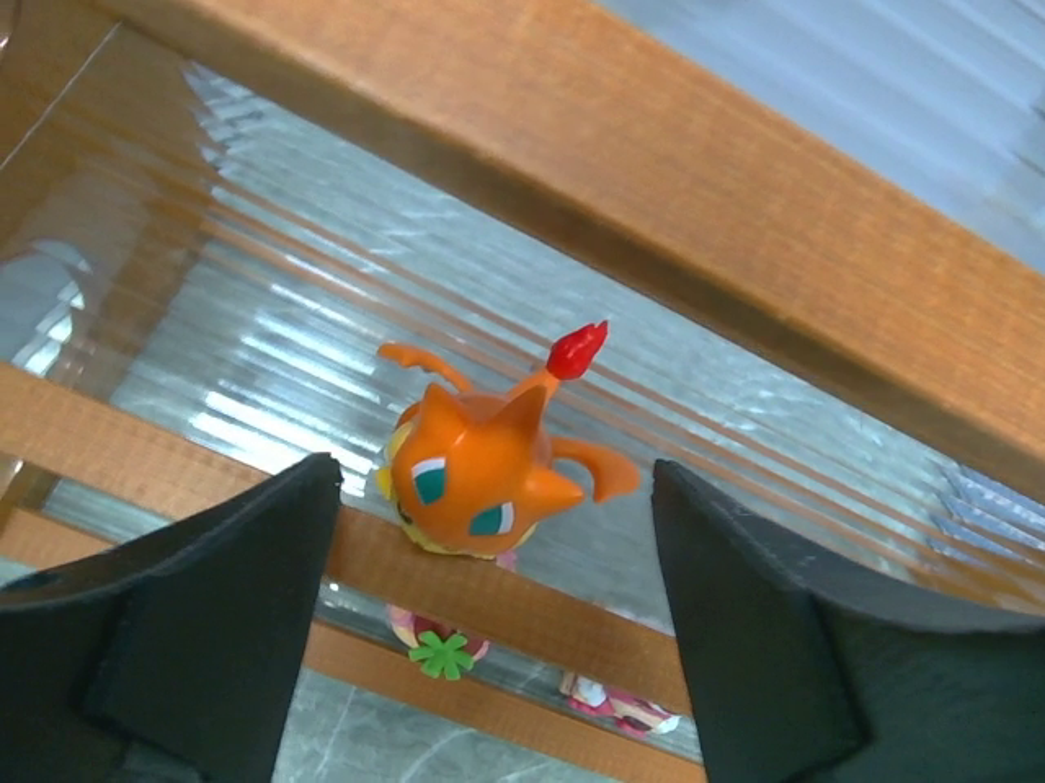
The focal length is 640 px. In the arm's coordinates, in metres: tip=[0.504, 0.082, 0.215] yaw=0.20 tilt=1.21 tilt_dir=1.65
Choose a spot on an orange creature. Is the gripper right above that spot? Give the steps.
Orange creature: at (469, 480)
Going straight down, the gripper lands at: (494, 471)
Error right in the picture ≈ -0.008 m
Error up in the picture ≈ -0.004 m
Picture right, in the arm's axes = (cos(yaw), sin(yaw)) = (cos(0.20), sin(0.20)) = (0.980, 0.199)
Picture up, in the arm's axes = (-sin(yaw), cos(yaw)) = (-0.199, 0.980)
Move = error right · picture right + error up · picture up = -0.008 · (0.980, 0.199) + (-0.004) · (-0.199, 0.980) = (-0.007, -0.006) m
Target = tip + move = (0.504, 0.082) + (-0.007, -0.006) = (0.497, 0.076) m
Distance to move = √((-0.007)² + (-0.006)²) = 0.009 m
Lined up (within 0.02 m)? 0.009 < 0.02, so yes
